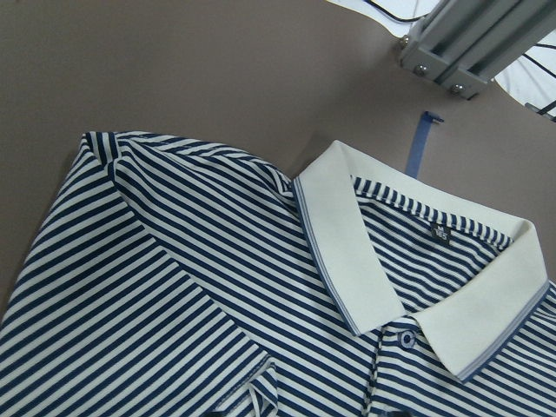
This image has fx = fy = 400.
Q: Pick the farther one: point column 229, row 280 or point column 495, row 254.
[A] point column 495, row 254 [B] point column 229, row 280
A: [A]
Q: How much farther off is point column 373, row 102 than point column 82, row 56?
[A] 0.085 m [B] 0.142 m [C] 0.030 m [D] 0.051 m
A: [D]
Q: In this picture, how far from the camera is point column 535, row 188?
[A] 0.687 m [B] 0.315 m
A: [B]
